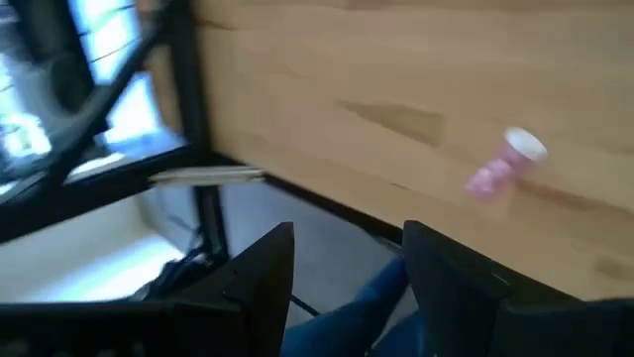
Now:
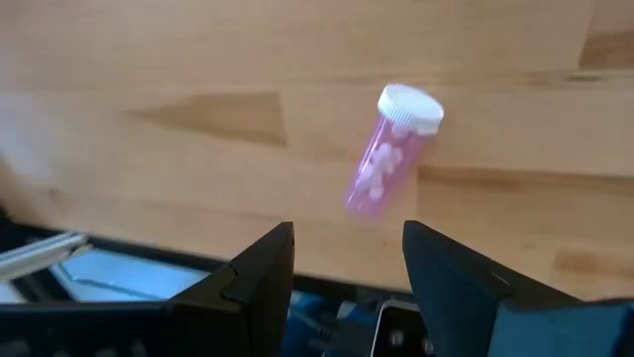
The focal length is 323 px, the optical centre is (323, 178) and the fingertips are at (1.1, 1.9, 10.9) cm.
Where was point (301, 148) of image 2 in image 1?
[445, 150]
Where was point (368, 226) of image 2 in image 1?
[473, 209]
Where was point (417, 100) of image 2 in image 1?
[529, 140]
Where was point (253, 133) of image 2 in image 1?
[417, 134]
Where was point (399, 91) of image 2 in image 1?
[519, 132]
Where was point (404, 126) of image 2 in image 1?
[516, 153]
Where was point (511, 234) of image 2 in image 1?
[569, 238]
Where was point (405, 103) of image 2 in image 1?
[520, 140]
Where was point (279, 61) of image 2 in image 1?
[452, 99]
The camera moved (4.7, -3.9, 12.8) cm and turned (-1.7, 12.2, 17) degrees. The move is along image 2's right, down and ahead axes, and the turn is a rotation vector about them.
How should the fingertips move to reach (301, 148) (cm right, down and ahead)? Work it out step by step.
Same point in image 1: (445, 150)
Lens distortion: small
Without the rotation = (445, 150) rotated by (1.7, -12.2, -17) degrees = (359, 119)
Shift in x = 359 - 301 = 58 px
Pixels from centre = 359 - 323 = 36 px
Depth = (focal length × move right - pixels from centre × move ahead) / shift = (323 × 4.7 - 36 × 12.8) / 58 = (1518.1 - 460.8) / 58 = 1057.3 / 58 = 18.2 cm
Right of the camera = (x - centre x) × depth / focal length = (301 - 323) × 18.2 / 323 = -1.2 cm
Down from the camera = (y - centre y) × depth / focal length = (148 - 178) × 18.2 / 323 = -1.7 cm
Offset = (right, down, depth) - fingertips = (-1.2, -1.7, 18.2) - (1.1, 1.9, 10.9) = (-2.3, -3.6, 7.3) cm
Between the fingers? no
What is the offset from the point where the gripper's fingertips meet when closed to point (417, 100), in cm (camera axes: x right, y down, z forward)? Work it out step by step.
Same point in image 1: (529, 140)
Lens distortion: small, but the point shifts too little to triangulate reliably
Estimated depth ≈ 13.3 cm
Right of the camera = (x - centre x) × depth / focal length = (417 - 323) × 13.3 / 323 = 3.9 cm
Down from the camera = (y - centre y) × depth / focal length = (100 - 178) × 13.3 / 323 = -3.2 cm
Offset = (right, down, depth) - fingertips = (3.9, -3.2, 13.3) - (1.1, 1.9, 10.9) = (2.8, -5.1, 2.4) cm
Between the fingers? no
